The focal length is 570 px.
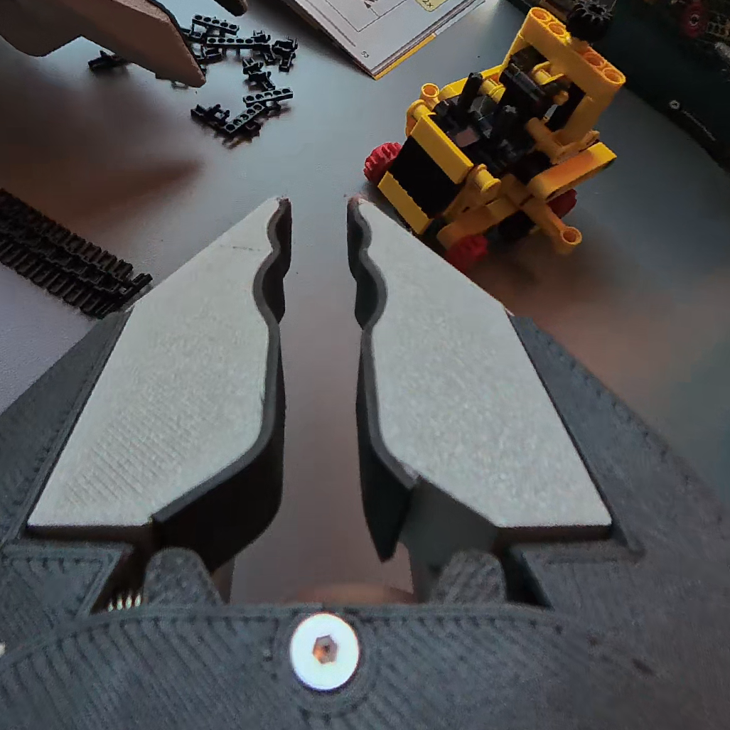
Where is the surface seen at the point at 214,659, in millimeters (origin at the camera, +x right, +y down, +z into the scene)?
(-13, 24, 54)

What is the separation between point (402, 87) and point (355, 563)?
195mm

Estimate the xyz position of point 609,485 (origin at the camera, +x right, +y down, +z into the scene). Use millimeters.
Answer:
(29, 13, 75)

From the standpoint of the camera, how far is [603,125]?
0.848ft

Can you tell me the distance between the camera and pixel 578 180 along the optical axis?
7.59 inches

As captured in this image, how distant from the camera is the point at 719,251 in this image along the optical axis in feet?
0.789

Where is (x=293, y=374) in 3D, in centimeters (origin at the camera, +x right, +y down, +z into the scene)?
(-2.3, 0.1, 18.3)

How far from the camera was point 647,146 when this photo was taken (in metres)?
0.259

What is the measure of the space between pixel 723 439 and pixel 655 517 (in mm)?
158

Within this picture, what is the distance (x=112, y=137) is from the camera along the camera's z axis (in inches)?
7.92

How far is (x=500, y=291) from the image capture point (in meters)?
0.211

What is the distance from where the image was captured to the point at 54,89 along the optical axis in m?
0.204

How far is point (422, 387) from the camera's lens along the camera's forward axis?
8.5 centimetres

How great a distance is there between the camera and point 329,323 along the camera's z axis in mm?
192
